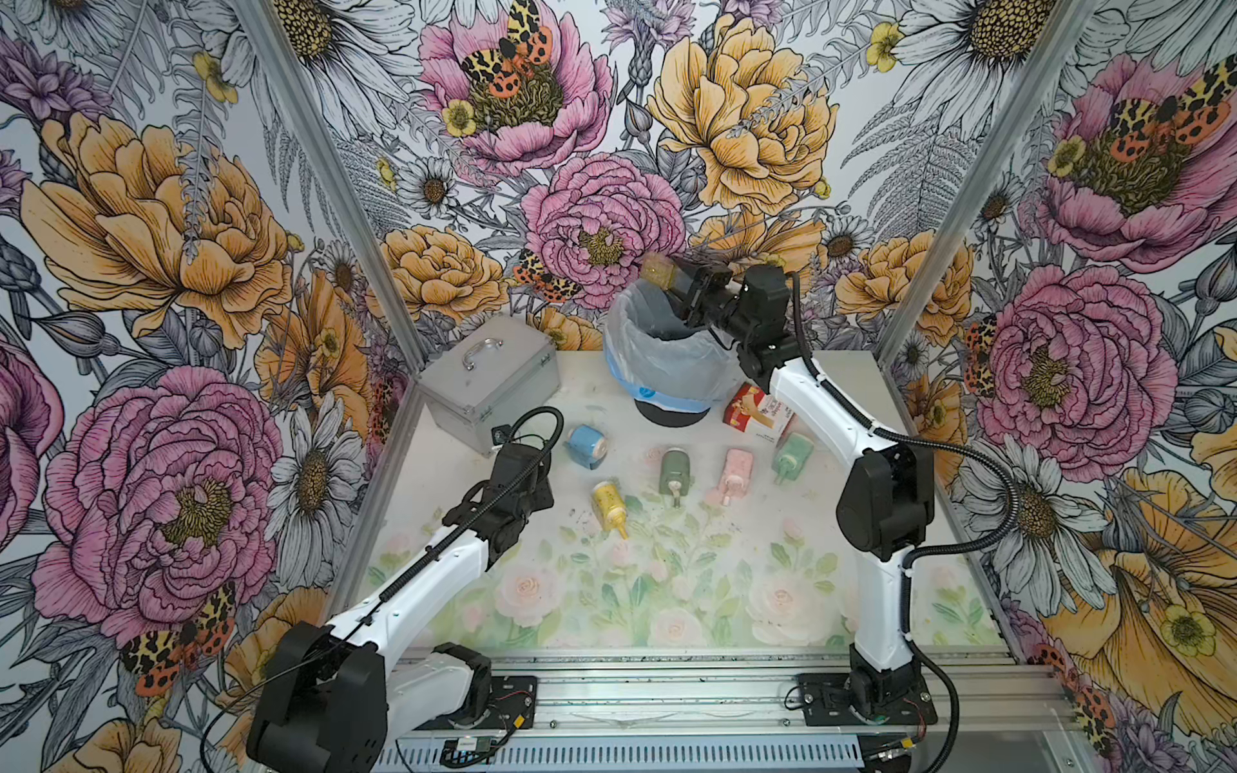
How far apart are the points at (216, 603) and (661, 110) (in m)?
1.01
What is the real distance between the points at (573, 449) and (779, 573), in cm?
45.6
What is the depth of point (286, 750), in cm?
40.9
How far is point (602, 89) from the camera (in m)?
0.82
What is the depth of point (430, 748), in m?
0.72
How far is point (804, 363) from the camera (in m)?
0.65
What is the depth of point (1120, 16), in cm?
67.4
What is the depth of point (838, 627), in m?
0.83
